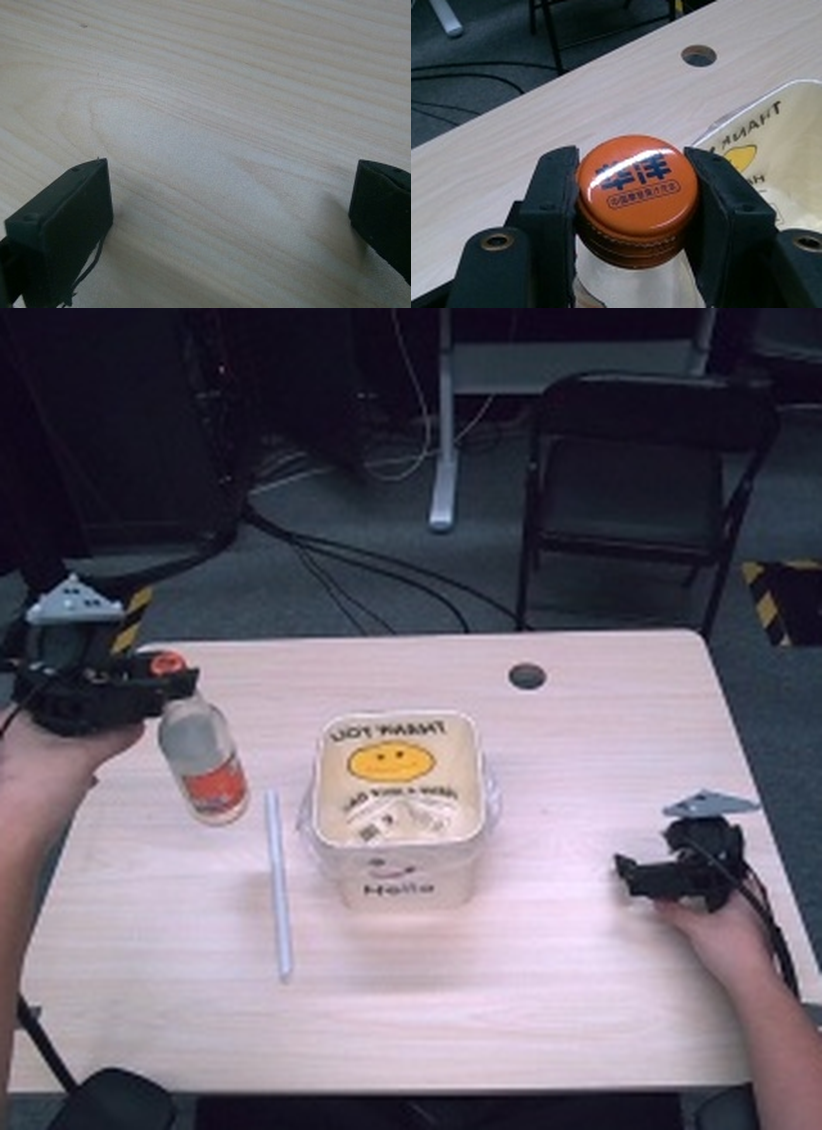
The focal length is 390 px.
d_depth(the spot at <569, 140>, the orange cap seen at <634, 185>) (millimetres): 396
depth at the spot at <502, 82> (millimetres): 1472
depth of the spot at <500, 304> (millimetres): 55
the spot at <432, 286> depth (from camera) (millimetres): 377
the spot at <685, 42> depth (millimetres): 594
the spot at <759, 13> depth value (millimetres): 630
